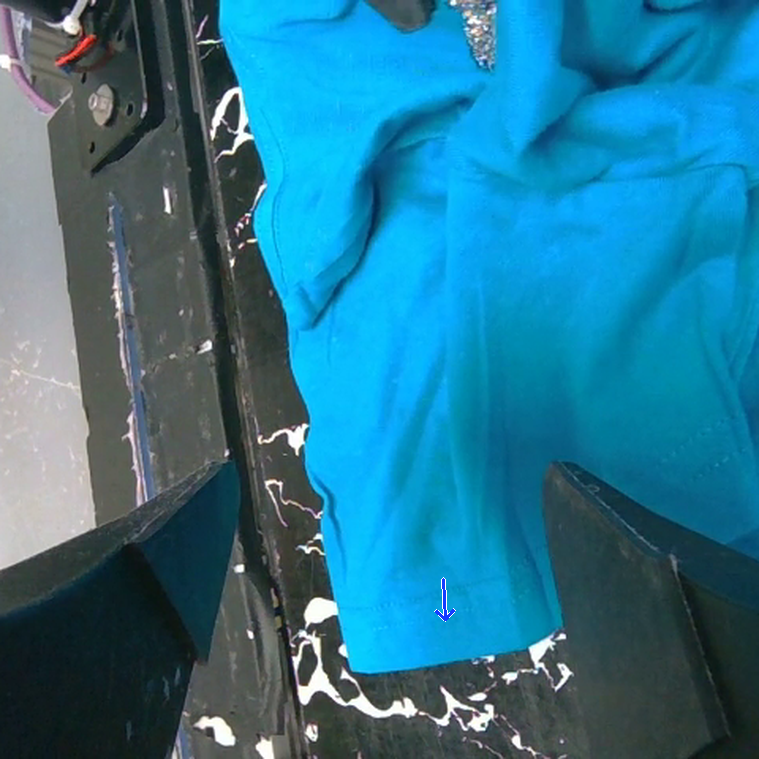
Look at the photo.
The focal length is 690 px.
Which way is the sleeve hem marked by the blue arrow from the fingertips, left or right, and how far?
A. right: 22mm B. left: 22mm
A.
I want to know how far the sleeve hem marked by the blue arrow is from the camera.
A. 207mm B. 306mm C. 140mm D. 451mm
A.
